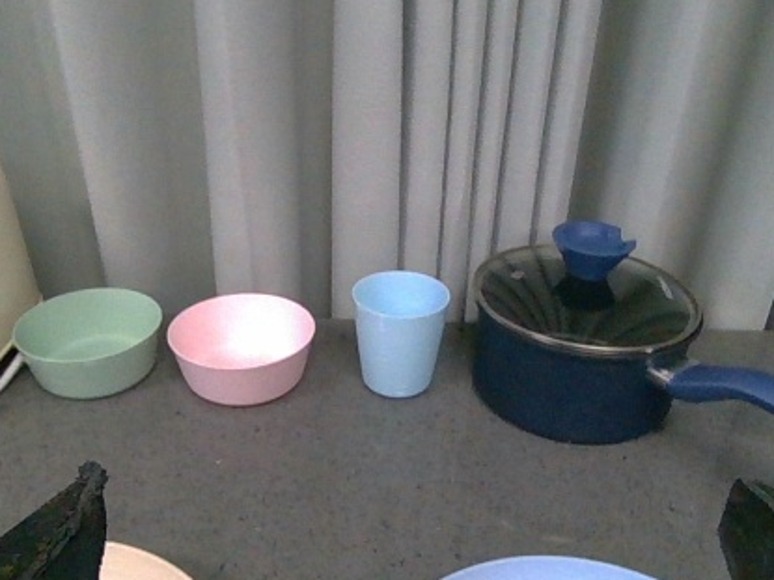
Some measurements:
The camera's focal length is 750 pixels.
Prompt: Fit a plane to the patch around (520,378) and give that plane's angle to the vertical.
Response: 3°.

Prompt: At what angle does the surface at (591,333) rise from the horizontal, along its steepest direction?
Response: 4°.

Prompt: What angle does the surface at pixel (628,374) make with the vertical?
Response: 2°.

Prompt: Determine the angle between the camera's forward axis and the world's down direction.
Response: 62°.

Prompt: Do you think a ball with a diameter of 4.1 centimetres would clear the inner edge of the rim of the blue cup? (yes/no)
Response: Yes.

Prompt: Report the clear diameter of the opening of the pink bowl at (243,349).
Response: 10.8 centimetres.

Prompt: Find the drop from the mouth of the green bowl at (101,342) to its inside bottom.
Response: 3.7 centimetres.

